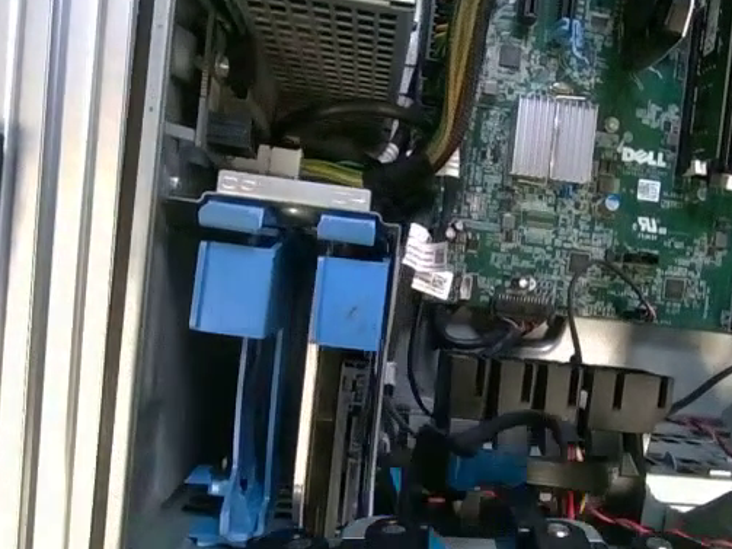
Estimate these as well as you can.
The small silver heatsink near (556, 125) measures four centimetres across.
